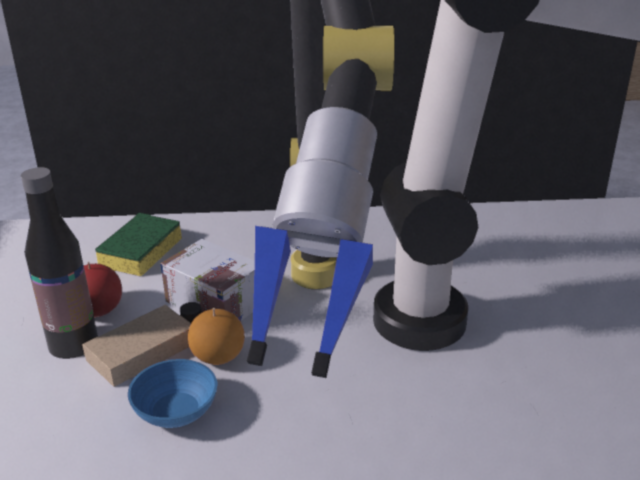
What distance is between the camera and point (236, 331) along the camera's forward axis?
87.3cm

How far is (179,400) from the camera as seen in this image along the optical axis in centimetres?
83.8

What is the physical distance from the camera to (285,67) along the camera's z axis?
1386 millimetres

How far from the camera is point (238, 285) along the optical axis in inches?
36.96

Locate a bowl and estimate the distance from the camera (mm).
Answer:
[172,392], 848 mm

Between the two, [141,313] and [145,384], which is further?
[141,313]

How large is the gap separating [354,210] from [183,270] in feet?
1.487

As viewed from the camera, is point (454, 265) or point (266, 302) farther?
point (454, 265)

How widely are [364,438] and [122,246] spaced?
1.540 ft

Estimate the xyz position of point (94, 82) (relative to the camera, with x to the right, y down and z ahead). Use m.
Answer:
(-0.410, -0.286, 1.380)

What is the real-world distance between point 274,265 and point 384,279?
511mm

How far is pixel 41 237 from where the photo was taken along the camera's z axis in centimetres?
83.1

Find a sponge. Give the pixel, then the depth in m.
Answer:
[139, 244], 1.072 m

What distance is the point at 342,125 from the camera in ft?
1.903

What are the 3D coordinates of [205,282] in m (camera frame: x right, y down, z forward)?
(-0.141, 0.052, 0.934)

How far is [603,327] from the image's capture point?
0.949 m

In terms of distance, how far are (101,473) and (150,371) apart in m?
0.126

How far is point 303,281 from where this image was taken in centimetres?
102.1

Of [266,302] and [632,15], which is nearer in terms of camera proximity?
[266,302]
